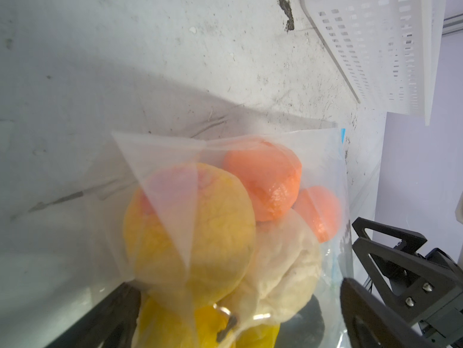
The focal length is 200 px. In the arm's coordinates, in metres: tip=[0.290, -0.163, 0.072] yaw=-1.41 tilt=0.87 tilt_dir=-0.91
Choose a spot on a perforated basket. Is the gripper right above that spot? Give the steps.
Perforated basket: pixel (381, 36)
Spot straight below the gripper: (176, 251)
Offset right in the image: about 0.184 m
Offset up in the image: about 0.169 m
Image right, in the arm's axes = (cos(yaw), sin(yaw)) = (cos(-1.41), sin(-1.41)) = (0.160, -0.987)
Image up, in the arm's axes = (-sin(yaw), cos(yaw)) = (0.987, 0.160)
Move = offset right * image right + offset up * image up = 0.184 * (0.160, -0.987) + 0.169 * (0.987, 0.160) = (0.196, -0.155) m
Target = tip + move = (0.290, -0.163) + (0.196, -0.155) = (0.486, -0.318) m
Distance to move = sqrt(0.196^2 + (-0.155)^2) = 0.250 m
Lined up (within 0.02 m)? 0.250 >= 0.02, so no
